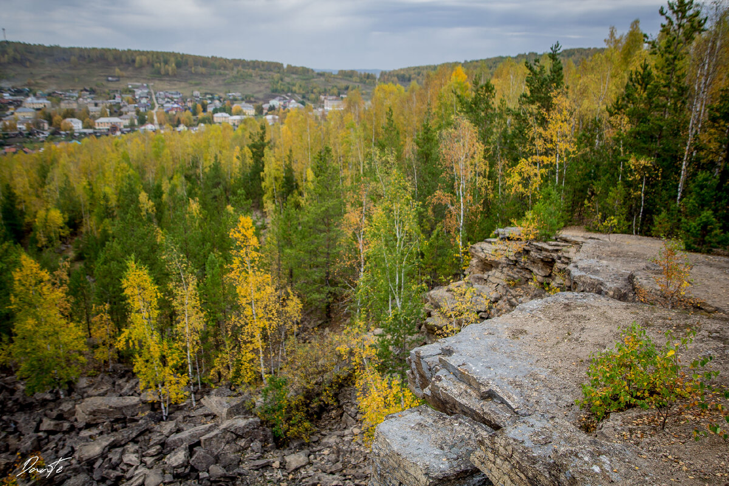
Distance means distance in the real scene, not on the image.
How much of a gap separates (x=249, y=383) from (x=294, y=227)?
1137 centimetres

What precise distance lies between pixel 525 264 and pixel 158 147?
65498 millimetres

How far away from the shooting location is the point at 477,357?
1029 centimetres

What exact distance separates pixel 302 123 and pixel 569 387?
44.3 meters

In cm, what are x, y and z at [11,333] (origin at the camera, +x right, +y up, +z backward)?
(-2647, -677, -2689)

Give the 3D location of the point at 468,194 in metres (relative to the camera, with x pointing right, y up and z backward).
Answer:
(6.46, 3.03, -22.22)

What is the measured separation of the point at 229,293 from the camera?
2261 centimetres

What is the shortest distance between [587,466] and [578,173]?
20279 mm

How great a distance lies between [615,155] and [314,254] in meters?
20.2

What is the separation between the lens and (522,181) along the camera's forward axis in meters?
23.4

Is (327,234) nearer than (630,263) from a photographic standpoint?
No

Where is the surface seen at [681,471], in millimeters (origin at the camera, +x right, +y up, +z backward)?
(5091, -3668, -5746)

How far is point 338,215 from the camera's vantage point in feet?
85.6

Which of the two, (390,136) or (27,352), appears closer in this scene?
(27,352)

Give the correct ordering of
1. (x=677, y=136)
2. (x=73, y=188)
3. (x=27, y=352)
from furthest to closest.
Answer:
(x=73, y=188)
(x=27, y=352)
(x=677, y=136)

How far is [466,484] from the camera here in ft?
25.8

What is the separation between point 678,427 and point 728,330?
444cm

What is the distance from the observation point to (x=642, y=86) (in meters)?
19.9

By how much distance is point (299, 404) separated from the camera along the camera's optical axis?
60.4 ft

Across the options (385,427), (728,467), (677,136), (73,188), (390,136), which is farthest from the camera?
(73,188)

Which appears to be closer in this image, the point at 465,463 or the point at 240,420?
the point at 465,463

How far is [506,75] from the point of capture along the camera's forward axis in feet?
147

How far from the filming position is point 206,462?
51.8 ft
